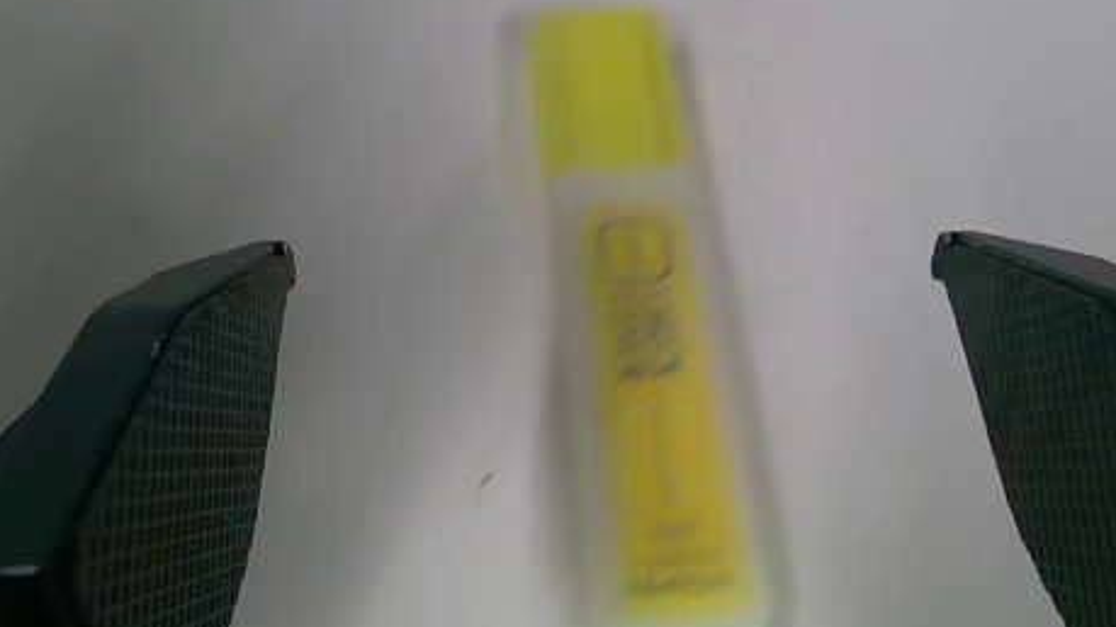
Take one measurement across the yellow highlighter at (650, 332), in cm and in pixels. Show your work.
True size ≈ 3.0 cm
Edge pixels: (558, 342), (727, 325)
Size in the image = √((727 − 558)² + (342 − 325)²) = 170 px
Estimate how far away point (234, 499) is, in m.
0.081
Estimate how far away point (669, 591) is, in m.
0.146
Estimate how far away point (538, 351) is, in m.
0.168
